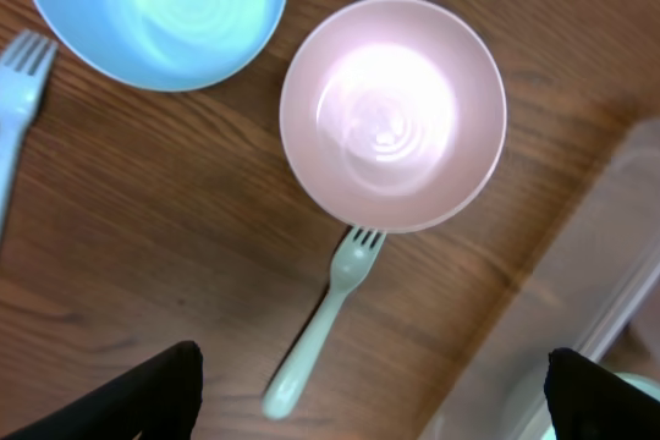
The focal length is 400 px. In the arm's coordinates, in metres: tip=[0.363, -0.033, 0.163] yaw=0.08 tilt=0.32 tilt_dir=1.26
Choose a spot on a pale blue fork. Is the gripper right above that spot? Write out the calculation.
Pale blue fork: pixel (22, 66)
Spot straight below the gripper: (344, 230)
Gap right in the image ≈ -0.180 m
Gap up in the image ≈ 0.097 m
Image right, in the arm's axes = (cos(yaw), sin(yaw)) = (cos(0.08), sin(0.08)) = (0.997, 0.080)
Image up, in the arm's axes = (-sin(yaw), cos(yaw)) = (-0.080, 0.997)
Move = gap right × image right + gap up × image up = -0.180 × (0.997, 0.080) + 0.097 × (-0.080, 0.997) = (-0.187, 0.082) m
New position = tip + move = (0.363, -0.033) + (-0.187, 0.082) = (0.176, 0.049) m
Length of the move = √((-0.187)² + 0.082²) = 0.204 m
Lined up (within 0.02 m)? 0.204 ≥ 0.02, so no
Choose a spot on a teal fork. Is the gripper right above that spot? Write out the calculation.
Teal fork: pixel (358, 248)
Spot straight below the gripper: (344, 230)
Gap right in the image ≈ 0.009 m
Gap up in the image ≈ -0.011 m
Image right, in the arm's axes = (cos(yaw), sin(yaw)) = (cos(0.08), sin(0.08)) = (0.997, 0.080)
Image up, in the arm's axes = (-sin(yaw), cos(yaw)) = (-0.080, 0.997)
Move = gap right × image right + gap up × image up = 0.009 × (0.997, 0.080) + (-0.011) × (-0.080, 0.997) = (0.010, -0.010) m
New position = tip + move = (0.363, -0.033) + (0.010, -0.010) = (0.373, -0.043) m
Length of the move = √(0.010² + (-0.010)²) = 0.014 m
Lined up (within 0.02 m)? 0.014 < 0.02, so yes
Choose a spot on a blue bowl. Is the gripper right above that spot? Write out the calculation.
Blue bowl: pixel (165, 44)
Spot straight below the gripper: (344, 230)
Gap right in the image ≈ -0.103 m
Gap up in the image ≈ 0.113 m
Image right, in the arm's axes = (cos(yaw), sin(yaw)) = (cos(0.08), sin(0.08)) = (0.997, 0.080)
Image up, in the arm's axes = (-sin(yaw), cos(yaw)) = (-0.080, 0.997)
Move = gap right × image right + gap up × image up = -0.103 × (0.997, 0.080) + 0.113 × (-0.080, 0.997) = (-0.112, 0.104) m
New position = tip + move = (0.363, -0.033) + (-0.112, 0.104) = (0.251, 0.071) m
Length of the move = √((-0.112)² + 0.104²) = 0.153 m
Lined up (within 0.02 m)? 0.153 ≥ 0.02, so no
